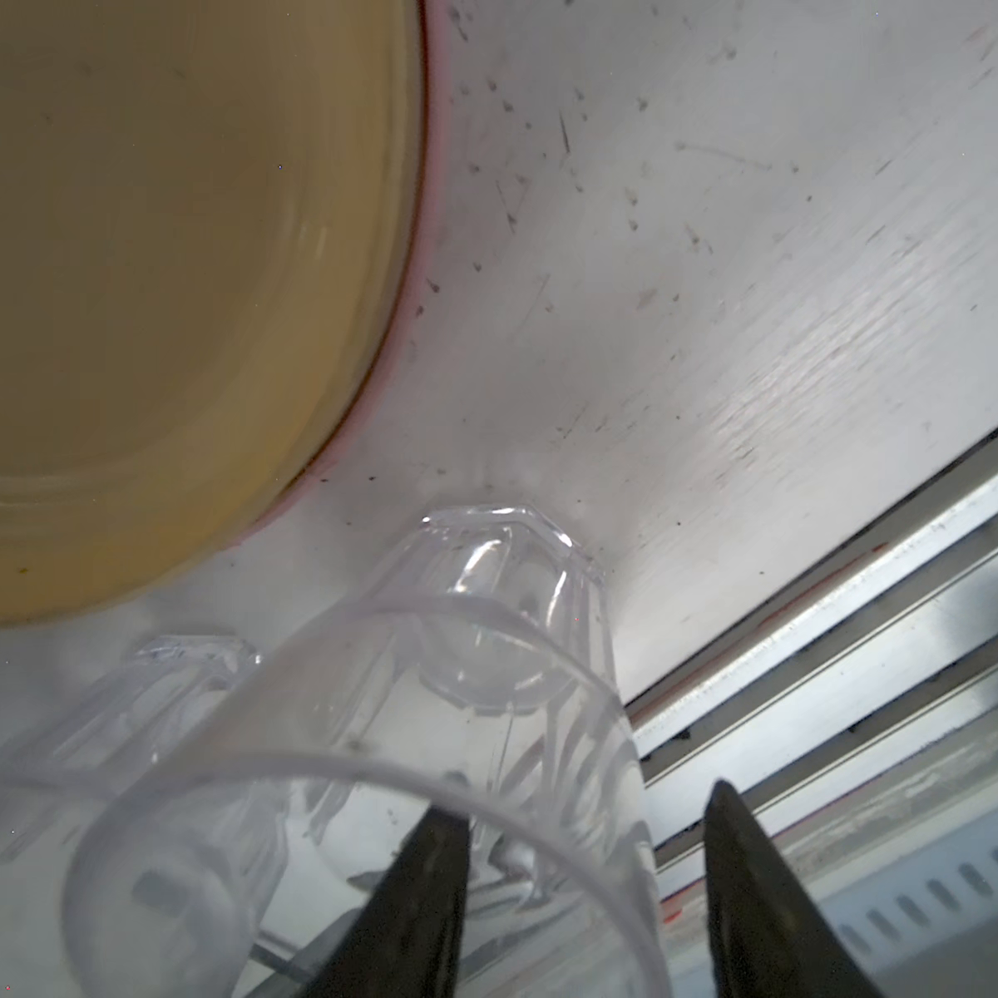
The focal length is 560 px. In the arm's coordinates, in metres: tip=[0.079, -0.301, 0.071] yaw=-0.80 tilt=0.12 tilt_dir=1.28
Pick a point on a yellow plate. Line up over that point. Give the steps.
Yellow plate: at (100, 199)
Going straight down, the gripper lands at: (590, 595)
Gap right in the image ≈ -0.095 m
Gap up in the image ≈ 0.091 m
Image right, in the arm's axes = (cos(yaw), sin(yaw)) = (cos(-0.80), sin(-0.80)) = (0.697, -0.717)
Image up, in the arm's axes = (-sin(yaw), cos(yaw)) = (0.717, 0.697)
Move = gap right × image right + gap up × image up = -0.095 × (0.697, -0.717) + 0.091 × (0.717, 0.697) = (-0.001, 0.132) m
Target = tip + move = (0.079, -0.301) + (-0.001, 0.132) = (0.078, -0.169) m
Distance to move = √((-0.001)² + 0.132²) = 0.132 m
Lined up before moving (within 0.02 m)? 0.132 ≥ 0.02, so no
